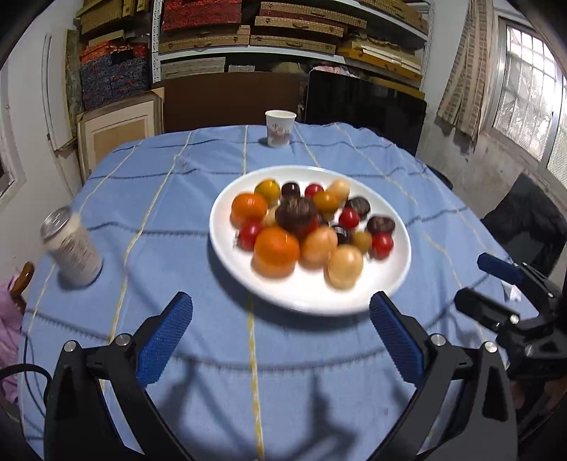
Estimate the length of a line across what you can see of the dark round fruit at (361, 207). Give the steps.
Actual size ≈ 3.4 cm
Edge pixels: (349, 199), (368, 213)
Size in pixels = √((368 - 349)² + (213 - 199)²) = 24 px
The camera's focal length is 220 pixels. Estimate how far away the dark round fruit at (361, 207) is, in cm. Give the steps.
Distance = focal length × actual size / size in pixels = 220 × 3.4 / 24 = 31.2 cm
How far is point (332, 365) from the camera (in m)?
0.171
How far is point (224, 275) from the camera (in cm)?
23.4
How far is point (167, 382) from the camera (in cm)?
14.0
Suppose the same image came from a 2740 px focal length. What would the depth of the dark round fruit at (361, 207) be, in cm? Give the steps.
Distance = focal length × actual size / size in pixels = 2740 × 3.4 / 24 = 388.2 cm
